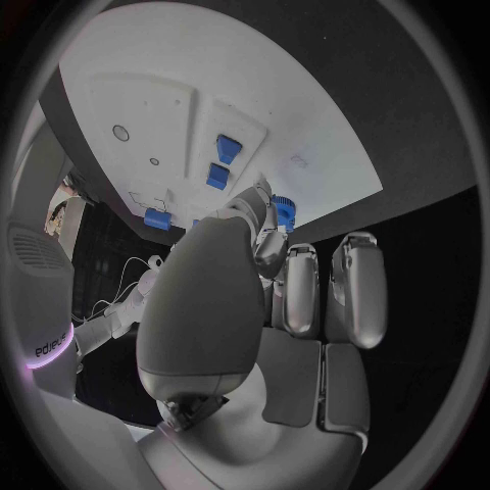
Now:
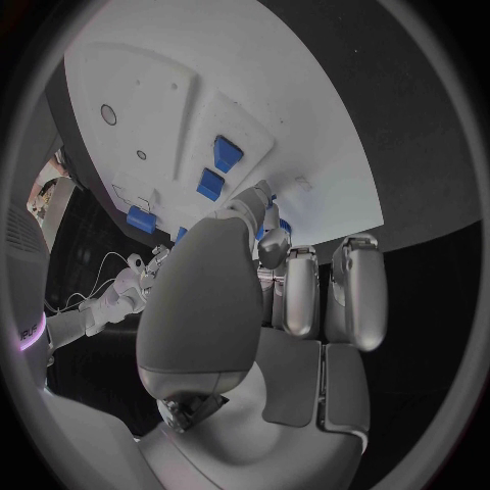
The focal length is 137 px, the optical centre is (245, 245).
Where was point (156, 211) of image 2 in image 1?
[171, 209]
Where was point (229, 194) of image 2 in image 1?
[233, 183]
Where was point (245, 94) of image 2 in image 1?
[236, 97]
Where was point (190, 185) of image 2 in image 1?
[200, 180]
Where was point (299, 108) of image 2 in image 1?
[283, 99]
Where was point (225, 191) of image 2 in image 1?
[230, 180]
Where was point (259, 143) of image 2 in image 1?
[254, 135]
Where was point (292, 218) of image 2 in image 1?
[294, 195]
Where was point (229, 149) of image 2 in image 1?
[229, 144]
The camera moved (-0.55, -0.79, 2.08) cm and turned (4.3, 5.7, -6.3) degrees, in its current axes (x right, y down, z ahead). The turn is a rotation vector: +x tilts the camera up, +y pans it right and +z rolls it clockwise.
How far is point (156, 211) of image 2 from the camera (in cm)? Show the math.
Match in image 1: (171, 209)
Lens distortion: too large to triangulate
Depth by eye ≈ 23.3 cm
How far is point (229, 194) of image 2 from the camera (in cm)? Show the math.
Match in image 1: (233, 183)
Lens distortion: too large to triangulate
Depth by eye ≈ 14.8 cm
